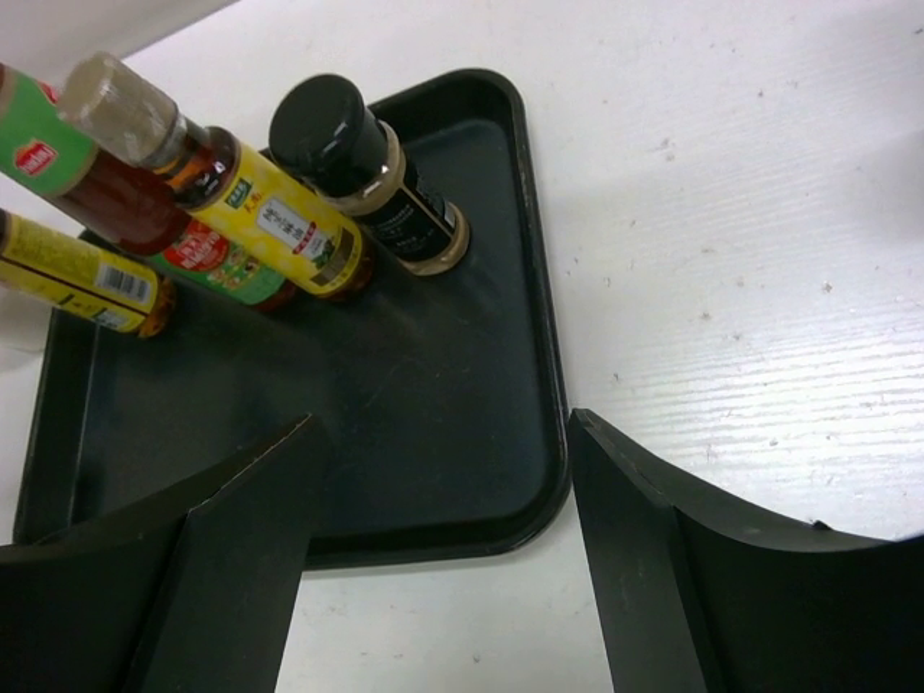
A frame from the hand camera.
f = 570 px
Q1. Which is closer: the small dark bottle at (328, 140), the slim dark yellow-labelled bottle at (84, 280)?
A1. small dark bottle

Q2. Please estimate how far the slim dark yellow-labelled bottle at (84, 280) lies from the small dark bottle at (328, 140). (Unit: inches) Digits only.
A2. 8.0

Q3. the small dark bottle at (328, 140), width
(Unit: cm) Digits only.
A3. 3.5

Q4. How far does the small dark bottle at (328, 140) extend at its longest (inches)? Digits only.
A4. 4.3

